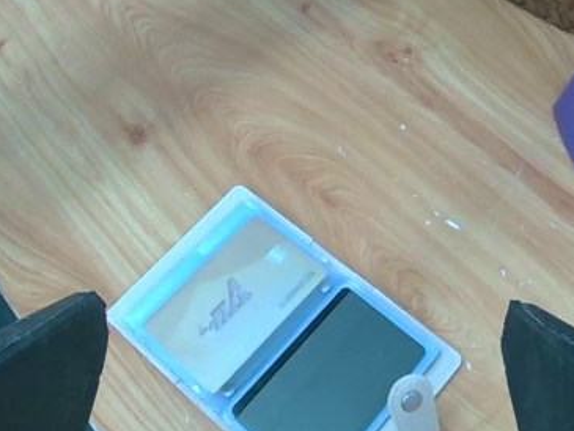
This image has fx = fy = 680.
The range from the camera to pixel (0, 340) is 4.5 inches.
Comparing the dark card seen at (329, 389) with pixel (310, 13), the object at greater depth is pixel (310, 13).
Comparing pixel (110, 403) with pixel (5, 125), the object at greater depth is pixel (5, 125).
The depth of the tan card seen at (235, 305) is 13.8 inches.
The camera sees pixel (433, 189) at a depth of 14.9 inches.
